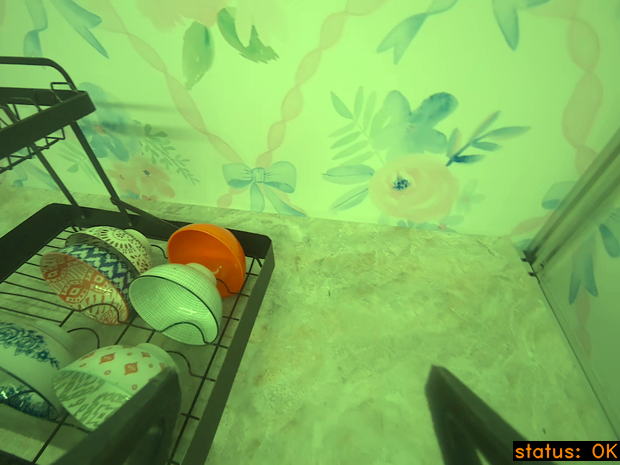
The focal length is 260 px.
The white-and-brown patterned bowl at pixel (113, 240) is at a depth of 319 millimetres.
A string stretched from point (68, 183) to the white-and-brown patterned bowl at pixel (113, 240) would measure 413 millimetres.
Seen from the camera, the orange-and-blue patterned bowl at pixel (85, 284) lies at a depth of 362 millimetres.
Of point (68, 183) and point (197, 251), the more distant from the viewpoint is point (68, 183).
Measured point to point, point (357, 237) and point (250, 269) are 197 millimetres apart.
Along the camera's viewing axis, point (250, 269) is 395 millimetres out.
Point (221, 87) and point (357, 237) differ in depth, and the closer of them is point (221, 87).
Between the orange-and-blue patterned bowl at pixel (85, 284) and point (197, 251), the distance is 168 millimetres.
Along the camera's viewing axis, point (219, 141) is 451 millimetres out.
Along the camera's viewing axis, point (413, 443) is 273 millimetres out.
